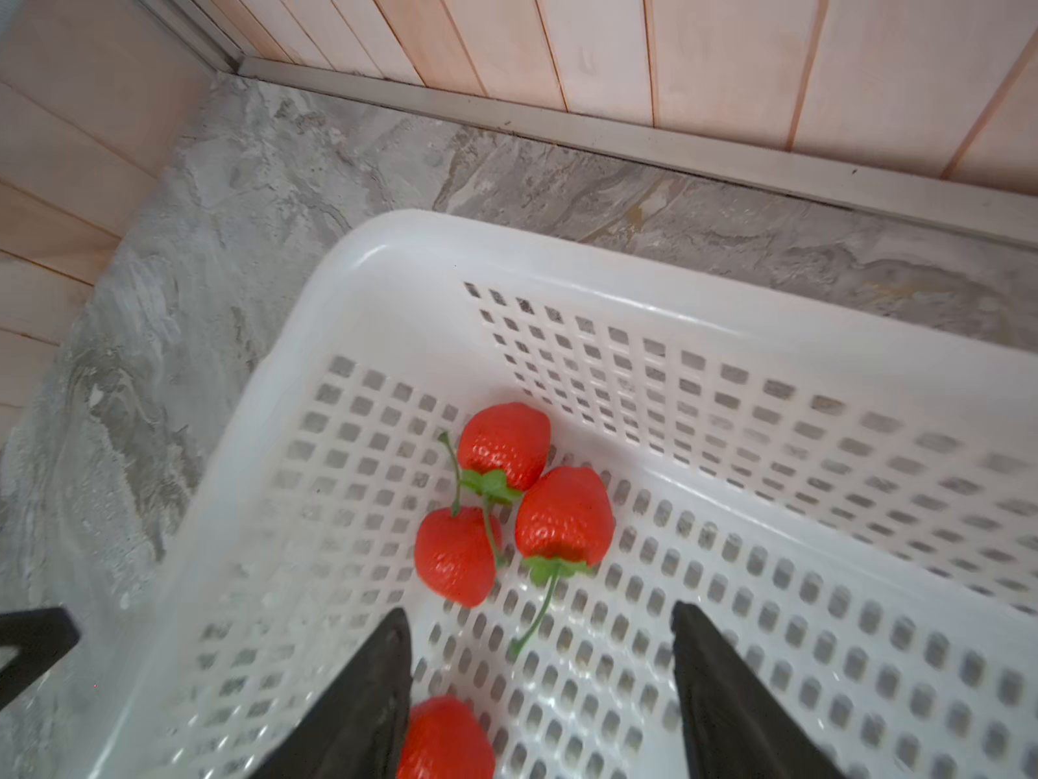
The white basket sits five inches from the camera.
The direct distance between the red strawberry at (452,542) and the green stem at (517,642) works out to two inches.
